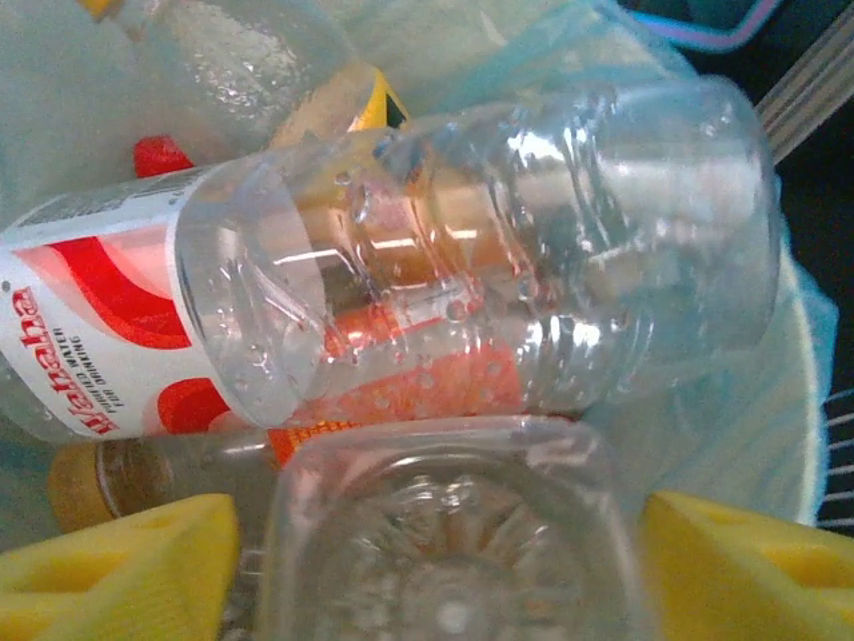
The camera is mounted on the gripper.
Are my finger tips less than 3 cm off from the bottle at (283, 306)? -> No.
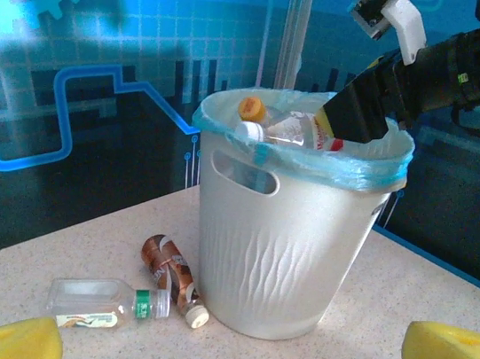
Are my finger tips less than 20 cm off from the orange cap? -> No.
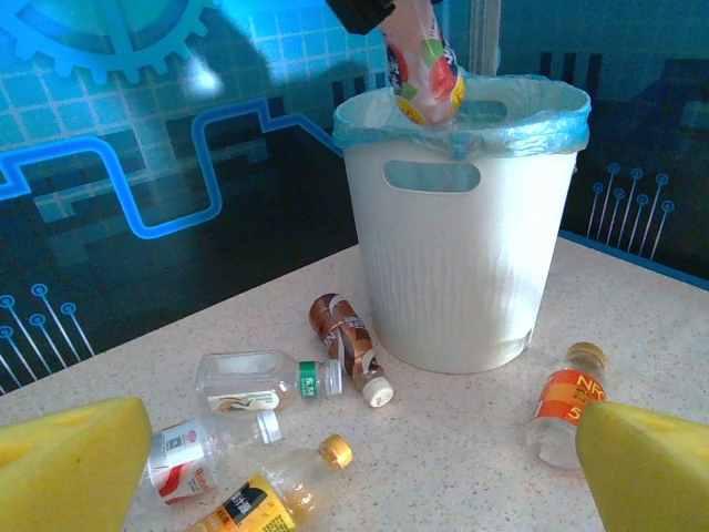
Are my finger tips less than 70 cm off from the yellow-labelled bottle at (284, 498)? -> Yes.
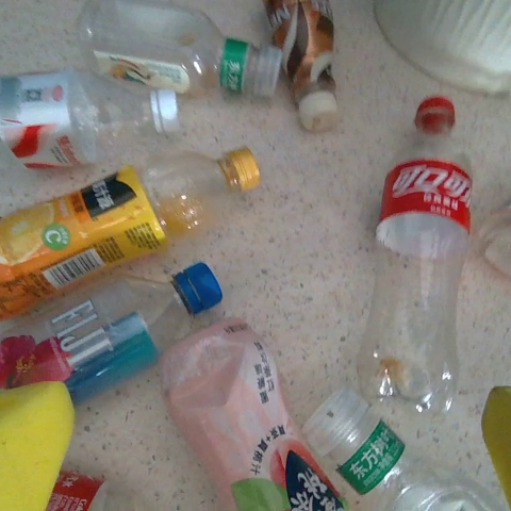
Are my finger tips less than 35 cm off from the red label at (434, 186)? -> Yes.
